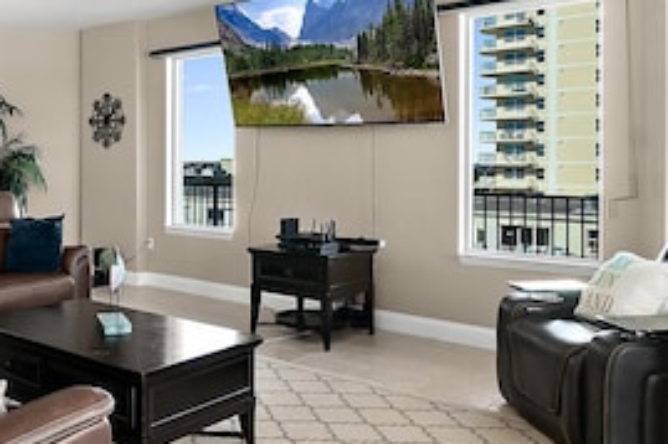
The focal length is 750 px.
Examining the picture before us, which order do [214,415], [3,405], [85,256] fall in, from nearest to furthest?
[3,405], [214,415], [85,256]

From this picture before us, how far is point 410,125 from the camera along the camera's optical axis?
5499mm

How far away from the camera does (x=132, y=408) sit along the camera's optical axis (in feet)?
8.82

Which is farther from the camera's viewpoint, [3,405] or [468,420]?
[468,420]

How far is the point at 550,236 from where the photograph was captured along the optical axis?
5.34 m

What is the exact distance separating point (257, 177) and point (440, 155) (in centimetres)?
168

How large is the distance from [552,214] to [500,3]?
4.72 ft

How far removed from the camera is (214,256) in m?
6.73

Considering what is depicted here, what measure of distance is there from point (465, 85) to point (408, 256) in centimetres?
126

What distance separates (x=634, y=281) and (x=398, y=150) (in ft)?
7.50

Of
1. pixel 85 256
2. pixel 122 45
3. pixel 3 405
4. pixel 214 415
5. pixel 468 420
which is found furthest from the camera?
pixel 122 45

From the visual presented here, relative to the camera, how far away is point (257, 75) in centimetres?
597

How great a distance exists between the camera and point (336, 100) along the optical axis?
564 cm

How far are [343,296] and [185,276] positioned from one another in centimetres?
224

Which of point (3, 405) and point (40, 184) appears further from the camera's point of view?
point (40, 184)

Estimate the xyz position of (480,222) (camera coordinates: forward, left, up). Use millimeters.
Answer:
(5464, -950, 15)

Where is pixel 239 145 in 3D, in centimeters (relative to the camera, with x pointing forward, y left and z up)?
(645, 84, 67)

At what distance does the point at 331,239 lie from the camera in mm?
5493

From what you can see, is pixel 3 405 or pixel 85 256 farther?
pixel 85 256

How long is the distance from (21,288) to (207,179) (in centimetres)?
270

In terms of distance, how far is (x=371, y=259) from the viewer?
5464mm

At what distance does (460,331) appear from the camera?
5401 millimetres

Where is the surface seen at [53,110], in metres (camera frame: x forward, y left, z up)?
(7.28, 2.90, 1.16)
